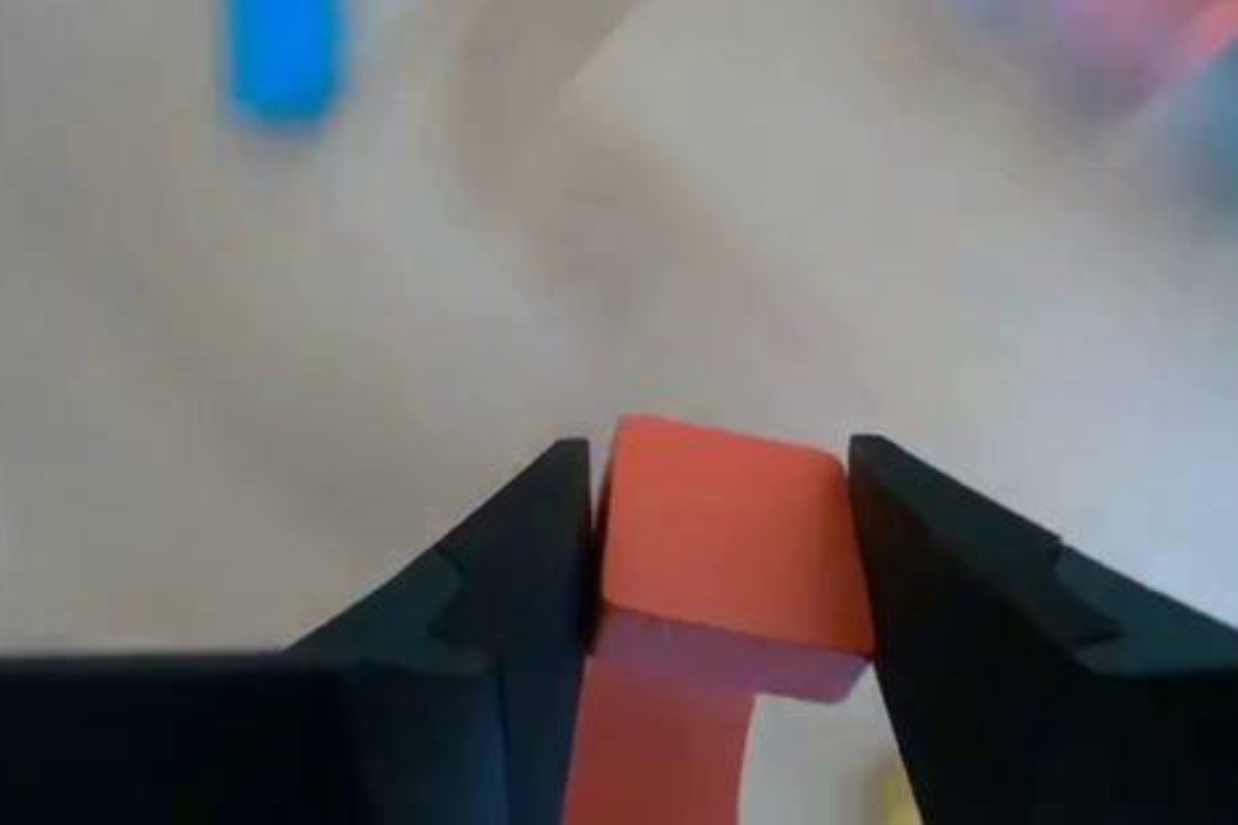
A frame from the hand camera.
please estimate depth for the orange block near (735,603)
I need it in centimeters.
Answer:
9.2 cm
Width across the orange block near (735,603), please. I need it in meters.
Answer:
0.030 m
